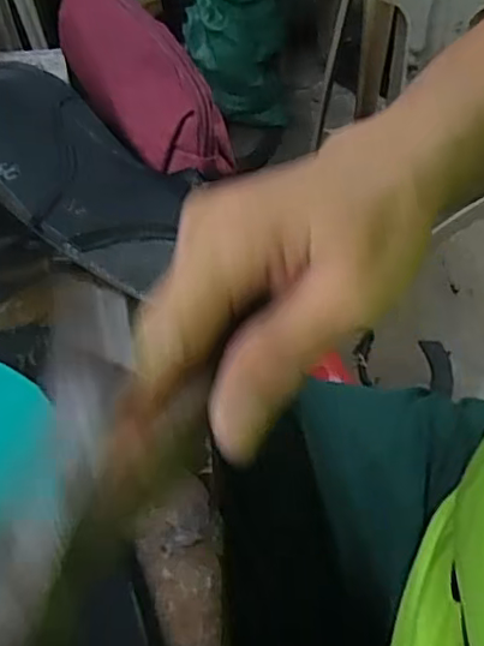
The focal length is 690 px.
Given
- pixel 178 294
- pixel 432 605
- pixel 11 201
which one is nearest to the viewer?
pixel 178 294

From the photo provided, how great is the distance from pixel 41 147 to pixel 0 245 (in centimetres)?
6.8

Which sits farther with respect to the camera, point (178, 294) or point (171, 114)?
point (171, 114)

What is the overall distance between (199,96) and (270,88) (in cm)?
122.4

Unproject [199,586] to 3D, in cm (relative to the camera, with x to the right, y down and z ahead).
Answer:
(-1.6, 10.0, 28.3)

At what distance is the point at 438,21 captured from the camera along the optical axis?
1.04m

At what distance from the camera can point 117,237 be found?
1.341 feet

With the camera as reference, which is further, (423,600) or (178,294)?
(423,600)

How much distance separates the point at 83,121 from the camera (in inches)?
16.93

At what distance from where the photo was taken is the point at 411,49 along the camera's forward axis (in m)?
1.09

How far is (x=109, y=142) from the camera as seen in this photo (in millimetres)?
432

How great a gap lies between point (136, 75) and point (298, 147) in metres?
1.30

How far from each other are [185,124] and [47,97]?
89mm

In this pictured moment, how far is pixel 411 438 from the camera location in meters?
0.44

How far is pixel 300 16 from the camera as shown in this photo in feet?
5.46

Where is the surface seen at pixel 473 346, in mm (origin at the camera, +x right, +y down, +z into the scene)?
(413, 37, 1257)

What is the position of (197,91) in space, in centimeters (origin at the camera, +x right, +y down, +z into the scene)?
(-2.8, -14.7, 42.7)

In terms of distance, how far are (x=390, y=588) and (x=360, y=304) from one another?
28.6 cm

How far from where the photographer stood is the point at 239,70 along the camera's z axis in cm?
151.0

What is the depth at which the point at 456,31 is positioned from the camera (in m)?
1.05

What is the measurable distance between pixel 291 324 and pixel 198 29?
1505 mm

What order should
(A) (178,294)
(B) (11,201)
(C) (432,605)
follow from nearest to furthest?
(A) (178,294)
(C) (432,605)
(B) (11,201)

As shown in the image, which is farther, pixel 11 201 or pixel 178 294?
pixel 11 201
